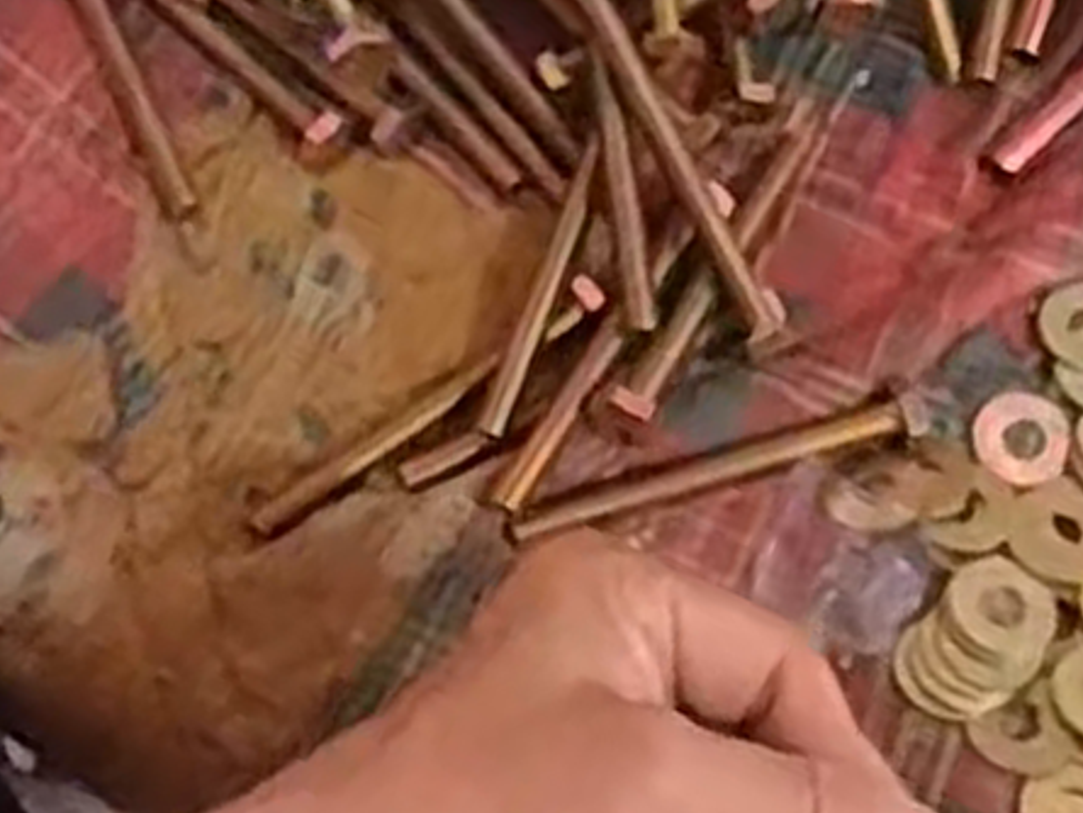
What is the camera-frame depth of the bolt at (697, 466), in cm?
43.7
